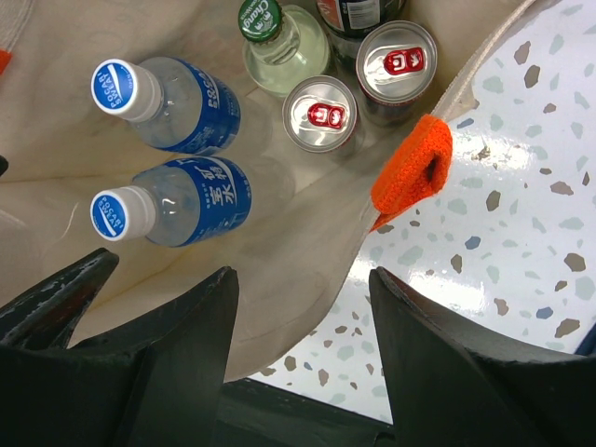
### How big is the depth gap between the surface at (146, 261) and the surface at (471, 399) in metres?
0.248 m

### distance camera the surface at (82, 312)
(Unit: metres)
0.132 m

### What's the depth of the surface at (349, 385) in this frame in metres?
0.415 m

